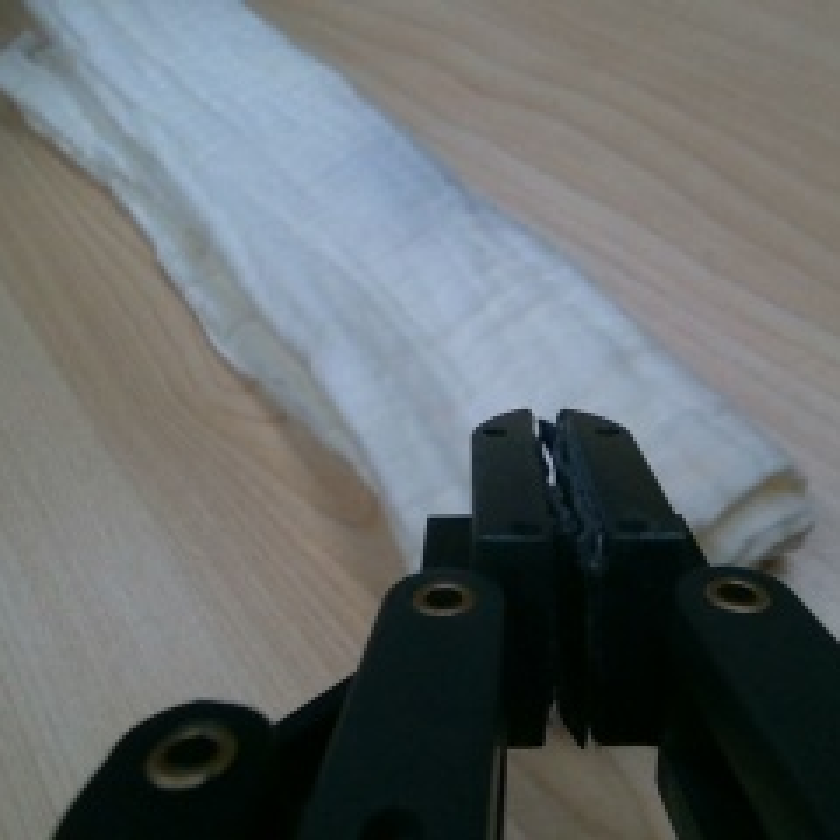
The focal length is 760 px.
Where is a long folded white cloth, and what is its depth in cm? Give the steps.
Position in the image: (351, 264)
Opposite edges: (287, 412), (475, 199)
Apparent size = sqrt((475 - 287)**2 + (412 - 199)**2) = 284 px
Actual size ~ 6.7 cm
Depth = focal length * actual size / apparent size = 760 * 6.7 / 284 = 17.9 cm
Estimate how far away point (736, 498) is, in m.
0.123
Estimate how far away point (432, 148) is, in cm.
22.1
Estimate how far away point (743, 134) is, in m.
0.207
